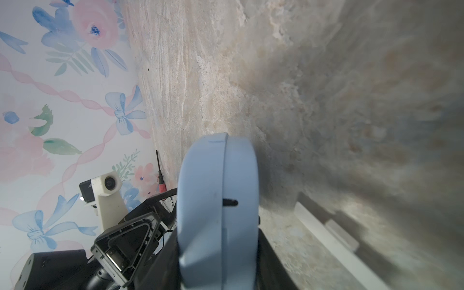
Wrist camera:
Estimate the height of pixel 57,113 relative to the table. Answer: about 0.230 metres
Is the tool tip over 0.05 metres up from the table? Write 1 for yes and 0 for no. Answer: 1
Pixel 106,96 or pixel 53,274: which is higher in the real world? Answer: pixel 53,274
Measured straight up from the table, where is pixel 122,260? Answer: about 0.132 metres
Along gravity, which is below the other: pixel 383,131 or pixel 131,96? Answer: pixel 383,131
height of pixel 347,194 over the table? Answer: about 0.000 metres
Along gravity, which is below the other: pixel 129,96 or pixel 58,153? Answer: pixel 129,96
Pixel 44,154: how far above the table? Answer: about 0.285 metres
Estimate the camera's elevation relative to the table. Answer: about 0.104 metres
